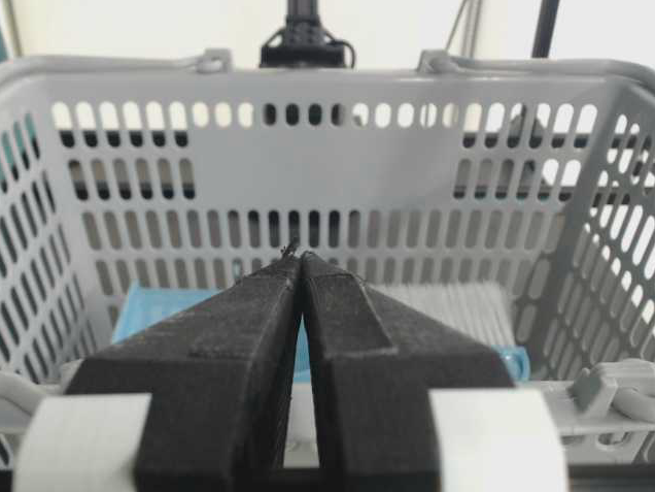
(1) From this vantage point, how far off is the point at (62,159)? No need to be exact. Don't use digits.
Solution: Forty-seven centimetres
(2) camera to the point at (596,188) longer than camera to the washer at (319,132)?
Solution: No washer in this image
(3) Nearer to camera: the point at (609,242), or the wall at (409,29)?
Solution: The point at (609,242)
